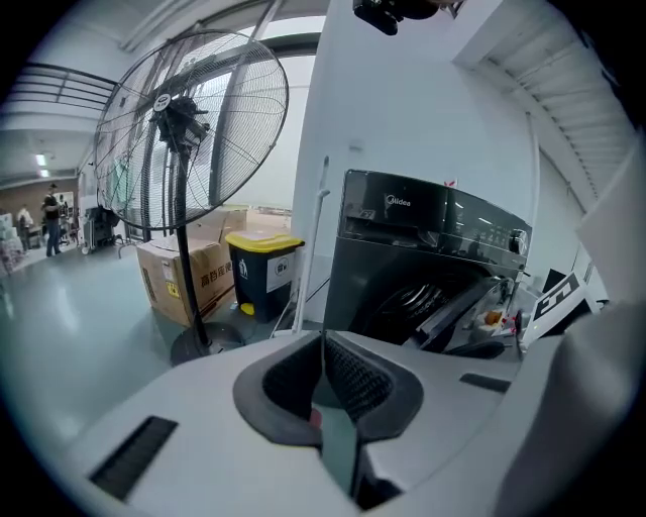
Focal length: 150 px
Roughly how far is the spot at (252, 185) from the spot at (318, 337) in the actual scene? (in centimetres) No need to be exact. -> approximately 161 centimetres
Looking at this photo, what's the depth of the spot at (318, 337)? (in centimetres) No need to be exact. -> approximately 10 centimetres
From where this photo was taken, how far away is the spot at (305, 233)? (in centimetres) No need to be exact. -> approximately 105 centimetres
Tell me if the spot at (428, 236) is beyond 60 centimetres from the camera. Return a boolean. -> false
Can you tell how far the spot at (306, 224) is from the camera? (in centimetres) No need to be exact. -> approximately 103 centimetres
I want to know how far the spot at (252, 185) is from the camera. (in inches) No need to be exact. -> approximately 53 inches
